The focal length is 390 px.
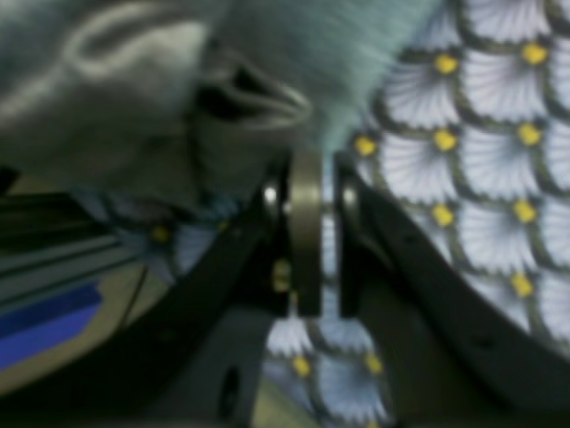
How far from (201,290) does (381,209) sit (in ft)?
0.145

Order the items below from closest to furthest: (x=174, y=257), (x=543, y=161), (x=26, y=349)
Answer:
(x=543, y=161), (x=174, y=257), (x=26, y=349)

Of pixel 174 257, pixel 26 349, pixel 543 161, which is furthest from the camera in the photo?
pixel 26 349

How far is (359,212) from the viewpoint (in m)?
0.092

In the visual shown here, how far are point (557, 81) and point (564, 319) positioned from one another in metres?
0.081

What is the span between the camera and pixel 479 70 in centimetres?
12.6

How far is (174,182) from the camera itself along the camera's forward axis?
14.6 centimetres

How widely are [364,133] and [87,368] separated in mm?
110

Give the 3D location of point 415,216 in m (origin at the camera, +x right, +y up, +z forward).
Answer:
(0.047, -0.001, 0.136)

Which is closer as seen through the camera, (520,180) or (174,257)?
(520,180)

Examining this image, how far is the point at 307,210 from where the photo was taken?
9.5 cm

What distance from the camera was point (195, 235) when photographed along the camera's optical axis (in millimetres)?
157

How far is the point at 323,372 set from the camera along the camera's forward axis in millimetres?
151

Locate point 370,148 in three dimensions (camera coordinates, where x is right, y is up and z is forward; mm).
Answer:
(31, 23, 138)

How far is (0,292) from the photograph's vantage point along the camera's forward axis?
0.259 meters

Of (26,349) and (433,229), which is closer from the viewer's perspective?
(433,229)

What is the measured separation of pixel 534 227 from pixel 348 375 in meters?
0.087

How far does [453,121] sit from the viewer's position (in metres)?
0.130

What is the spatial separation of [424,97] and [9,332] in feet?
0.977

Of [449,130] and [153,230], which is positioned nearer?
[449,130]

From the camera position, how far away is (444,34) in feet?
0.418

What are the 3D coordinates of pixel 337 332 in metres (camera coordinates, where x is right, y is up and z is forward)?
(0.020, -0.045, 0.148)

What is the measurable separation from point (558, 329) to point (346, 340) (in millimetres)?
75
